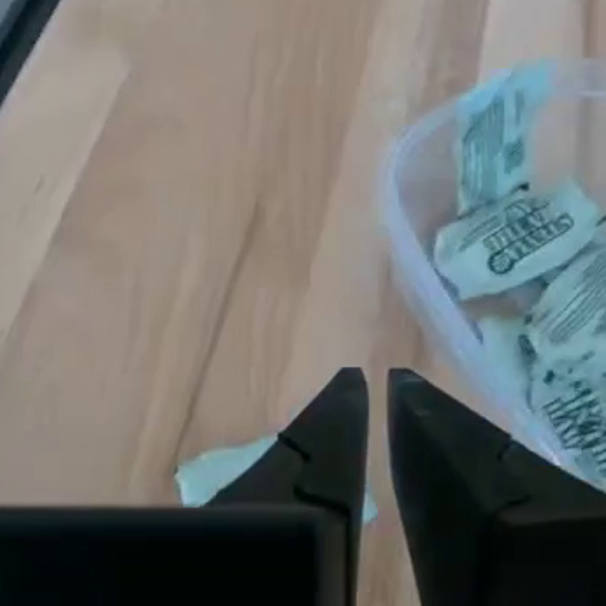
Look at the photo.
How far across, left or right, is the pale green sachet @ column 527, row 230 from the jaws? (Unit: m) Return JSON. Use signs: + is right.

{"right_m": 0.061}

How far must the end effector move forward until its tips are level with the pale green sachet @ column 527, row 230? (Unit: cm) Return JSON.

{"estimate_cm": 9.4}

